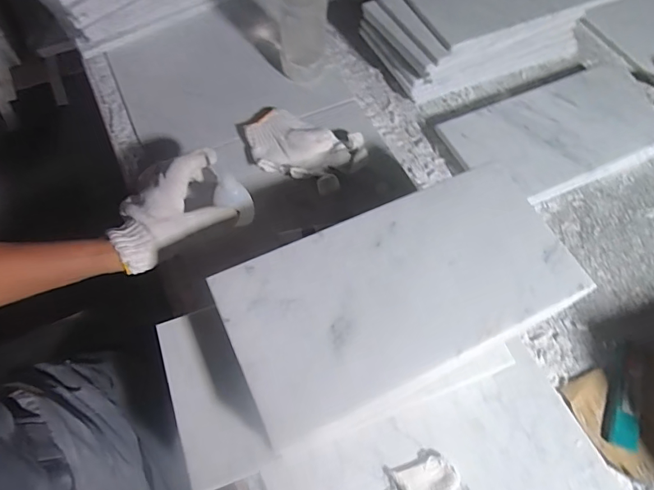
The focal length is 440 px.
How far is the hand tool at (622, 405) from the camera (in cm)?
45.3
